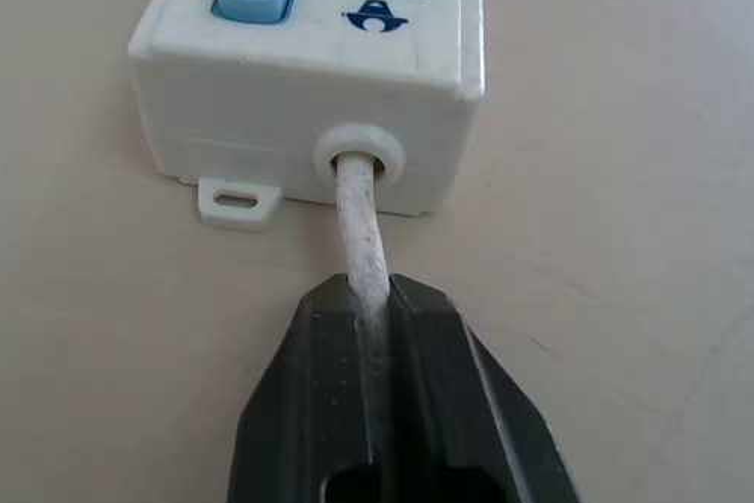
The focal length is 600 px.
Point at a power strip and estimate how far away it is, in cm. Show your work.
Position in the image: (307, 32)
Opposite edges: (130, 57), (482, 57)
Apparent size = 482 - 130 = 352 px
True size ≈ 5.9 cm
Distance = focal length × true size / apparent size = 600 × 5.9 / 352 = 10.1 cm
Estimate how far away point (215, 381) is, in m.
0.100
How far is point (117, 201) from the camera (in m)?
0.121
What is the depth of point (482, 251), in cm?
11.5
